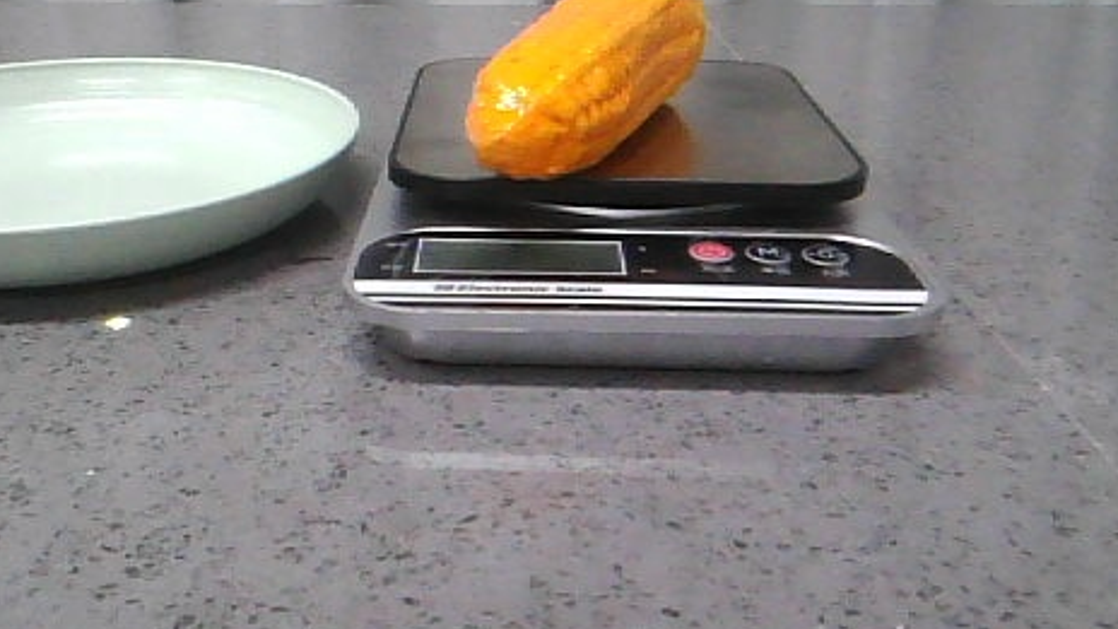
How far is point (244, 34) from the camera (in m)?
0.818
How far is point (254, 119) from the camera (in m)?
0.468
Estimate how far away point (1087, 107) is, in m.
0.790
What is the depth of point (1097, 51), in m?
0.770
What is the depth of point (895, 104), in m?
0.780
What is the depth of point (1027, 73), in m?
0.836
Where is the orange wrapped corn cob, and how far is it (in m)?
(589, 63), 0.310 m
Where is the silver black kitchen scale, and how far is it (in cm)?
(627, 196), 32.3 cm
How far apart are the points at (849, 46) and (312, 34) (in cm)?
37.1
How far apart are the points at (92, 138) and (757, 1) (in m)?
0.507
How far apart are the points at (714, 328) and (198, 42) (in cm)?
63.1
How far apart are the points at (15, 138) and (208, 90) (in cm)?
7.7
